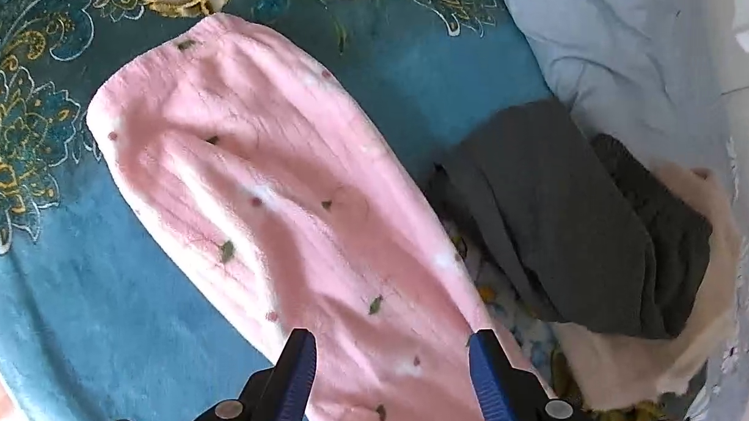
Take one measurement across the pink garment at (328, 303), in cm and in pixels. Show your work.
Physical size ≈ 19.0 cm
Edges: (265, 357), (435, 214)
Size in pixels = √((435 − 265)² + (357 − 214)²) = 222 px
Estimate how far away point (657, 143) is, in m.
0.47
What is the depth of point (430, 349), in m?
0.34
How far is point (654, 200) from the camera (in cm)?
39.8
